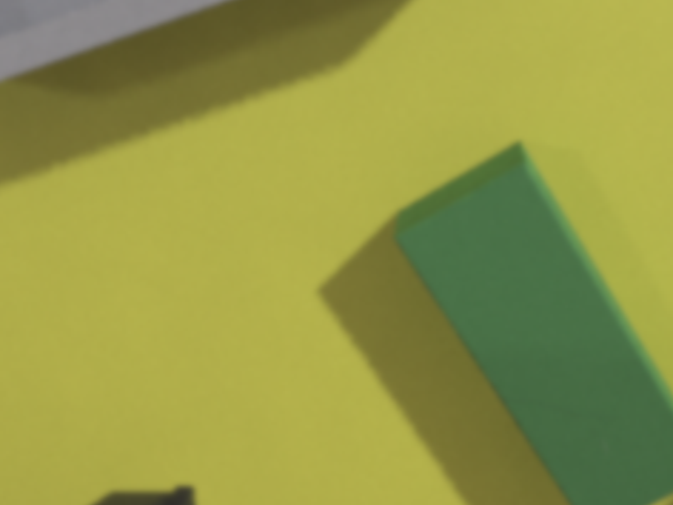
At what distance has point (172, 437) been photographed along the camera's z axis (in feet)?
0.64

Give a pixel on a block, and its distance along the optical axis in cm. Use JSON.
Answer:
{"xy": [551, 338], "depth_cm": 16.6}

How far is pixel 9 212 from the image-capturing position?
0.18m

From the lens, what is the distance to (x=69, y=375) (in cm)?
19.3

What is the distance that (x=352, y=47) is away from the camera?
17.0cm

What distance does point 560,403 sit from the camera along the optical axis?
17.0 centimetres

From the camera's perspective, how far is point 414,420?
7.47 inches

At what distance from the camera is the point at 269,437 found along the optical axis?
0.635ft

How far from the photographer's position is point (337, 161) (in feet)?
0.58
